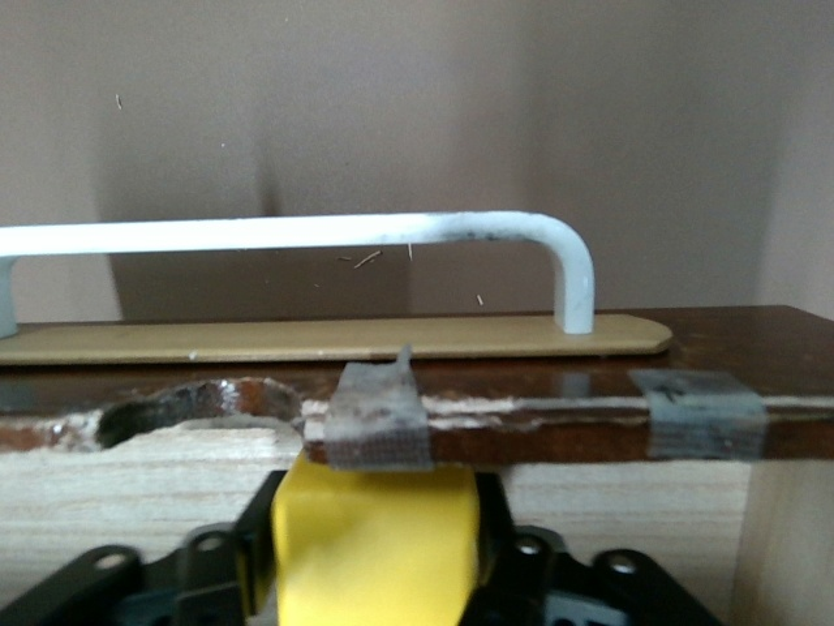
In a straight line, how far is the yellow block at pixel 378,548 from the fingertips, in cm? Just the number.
3.4
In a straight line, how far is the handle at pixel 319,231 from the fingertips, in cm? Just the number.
9.1
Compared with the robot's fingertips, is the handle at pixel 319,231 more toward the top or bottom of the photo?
top
